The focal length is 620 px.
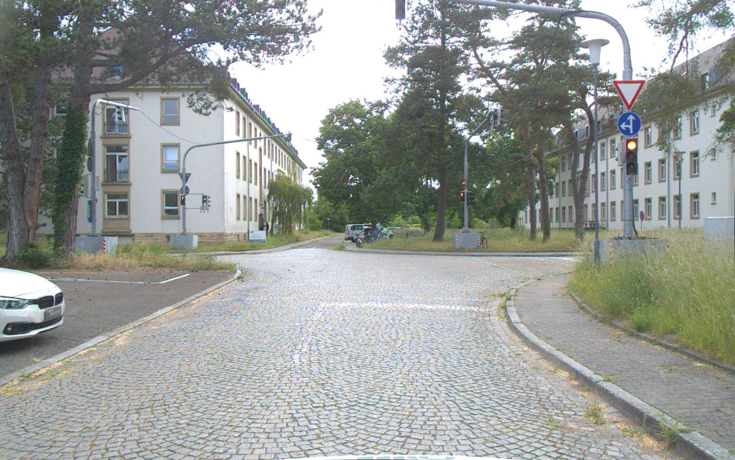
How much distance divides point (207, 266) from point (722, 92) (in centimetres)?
1616

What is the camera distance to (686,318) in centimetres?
761

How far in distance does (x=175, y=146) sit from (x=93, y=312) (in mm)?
39169

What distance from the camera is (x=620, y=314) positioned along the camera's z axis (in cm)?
923

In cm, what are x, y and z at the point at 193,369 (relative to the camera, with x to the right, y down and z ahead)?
(-199, 151, 686)

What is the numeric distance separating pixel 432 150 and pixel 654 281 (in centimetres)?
3301

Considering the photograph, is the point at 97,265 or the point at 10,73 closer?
the point at 10,73

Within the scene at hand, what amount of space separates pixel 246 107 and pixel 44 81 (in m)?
35.1

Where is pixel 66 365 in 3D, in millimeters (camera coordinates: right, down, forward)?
(-3768, 1634, 7594)

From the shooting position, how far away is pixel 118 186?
4825cm

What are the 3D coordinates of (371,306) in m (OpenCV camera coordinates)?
(-0.05, 1.50, 12.13)

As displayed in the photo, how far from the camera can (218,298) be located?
1425cm

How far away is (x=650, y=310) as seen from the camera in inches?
331

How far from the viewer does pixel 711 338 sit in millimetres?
6823

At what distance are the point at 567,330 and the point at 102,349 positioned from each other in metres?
6.61

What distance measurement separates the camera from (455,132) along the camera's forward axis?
44.0m

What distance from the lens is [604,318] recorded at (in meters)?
9.52

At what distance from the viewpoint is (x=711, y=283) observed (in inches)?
303

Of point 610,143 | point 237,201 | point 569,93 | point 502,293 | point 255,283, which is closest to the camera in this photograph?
point 502,293

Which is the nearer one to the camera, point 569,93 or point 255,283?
point 255,283

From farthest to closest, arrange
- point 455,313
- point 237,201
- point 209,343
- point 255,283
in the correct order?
point 237,201
point 255,283
point 455,313
point 209,343

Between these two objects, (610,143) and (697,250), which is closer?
(697,250)

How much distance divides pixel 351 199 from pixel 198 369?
51.7 metres
